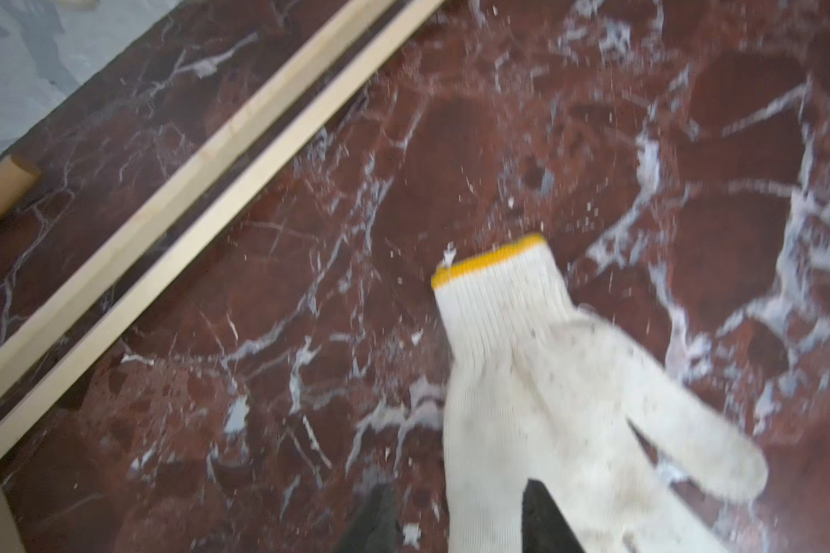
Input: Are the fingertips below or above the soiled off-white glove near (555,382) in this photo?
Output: below
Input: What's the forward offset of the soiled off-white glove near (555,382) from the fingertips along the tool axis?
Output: 8.5 cm
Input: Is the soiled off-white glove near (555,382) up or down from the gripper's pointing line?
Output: down
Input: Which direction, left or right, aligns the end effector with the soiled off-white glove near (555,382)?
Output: right
